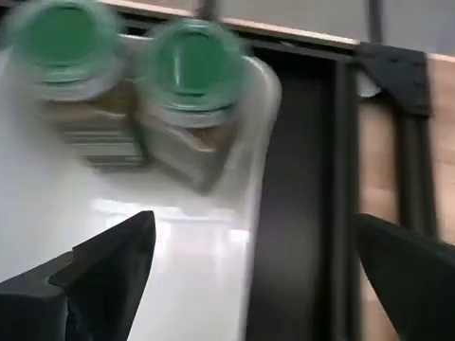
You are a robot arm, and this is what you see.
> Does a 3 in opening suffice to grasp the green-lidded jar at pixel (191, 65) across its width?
Yes.
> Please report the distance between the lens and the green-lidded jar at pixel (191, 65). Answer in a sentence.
It's 4.8 in away.
